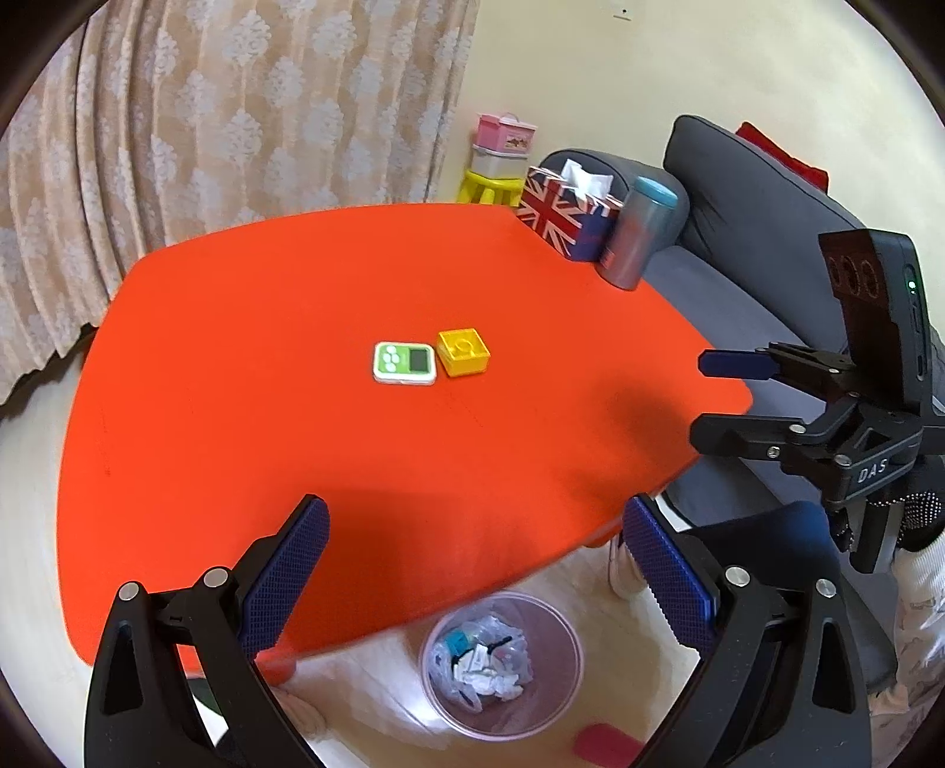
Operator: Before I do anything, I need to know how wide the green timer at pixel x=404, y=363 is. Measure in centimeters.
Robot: 4.9 cm
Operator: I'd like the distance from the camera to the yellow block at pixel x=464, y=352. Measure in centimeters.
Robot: 28.2 cm
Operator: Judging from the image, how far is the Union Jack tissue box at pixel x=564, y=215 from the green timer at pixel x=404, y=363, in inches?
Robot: 13.9 in
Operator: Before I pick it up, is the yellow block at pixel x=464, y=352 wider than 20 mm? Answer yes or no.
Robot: Yes
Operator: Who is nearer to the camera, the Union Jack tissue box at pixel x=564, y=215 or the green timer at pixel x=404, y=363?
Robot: The green timer
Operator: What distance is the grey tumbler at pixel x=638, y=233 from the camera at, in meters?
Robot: 0.408 m
